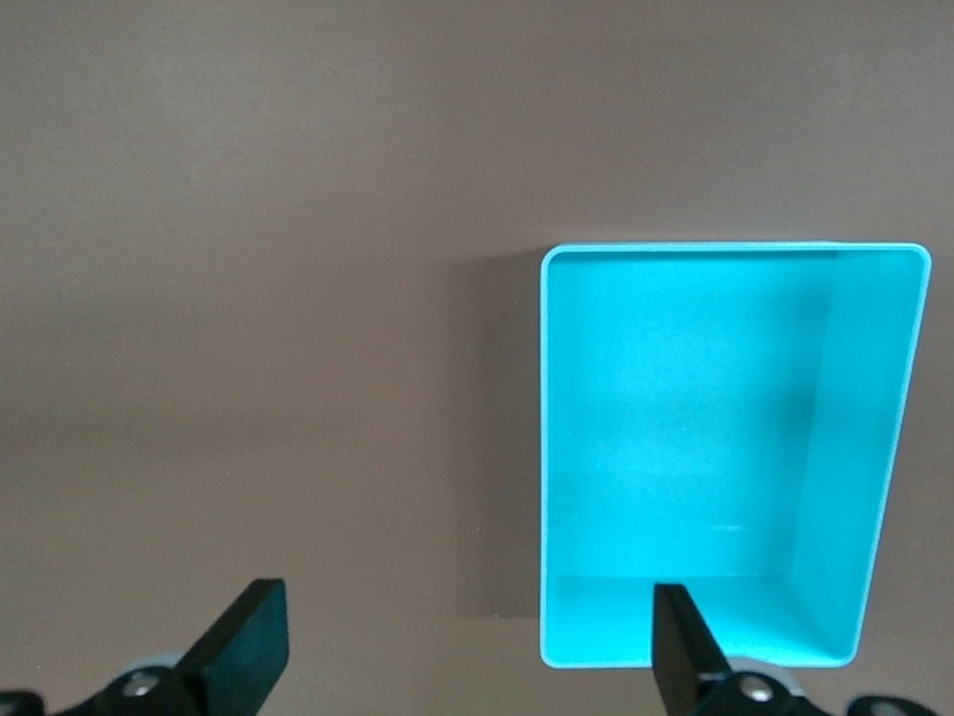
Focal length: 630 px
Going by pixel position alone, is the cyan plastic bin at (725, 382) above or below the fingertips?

above

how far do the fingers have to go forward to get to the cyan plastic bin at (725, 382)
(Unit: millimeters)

about 352 mm

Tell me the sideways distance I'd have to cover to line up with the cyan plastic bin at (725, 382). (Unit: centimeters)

19 cm to the right

